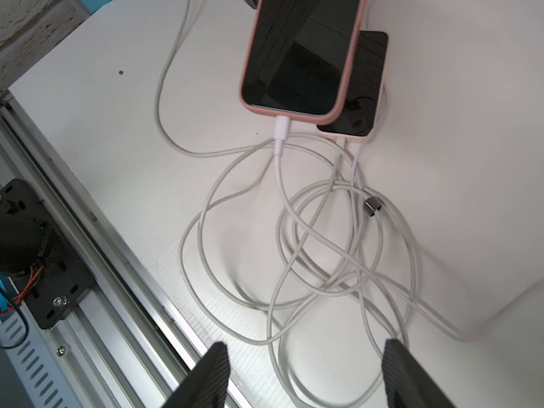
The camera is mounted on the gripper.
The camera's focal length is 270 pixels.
(1) sideways + vertical offset from gripper axis to the pink case at (302,47)
Answer in centimeters. Roughly is fine. Format: JSON Use signs: + is left and up.
Solution: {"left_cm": 0, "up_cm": 9}
(2) Along the gripper's pointing direction, would the pink case at (302,47) lie beyond a 19 centimeters advance? Format: JSON
Solution: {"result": false}
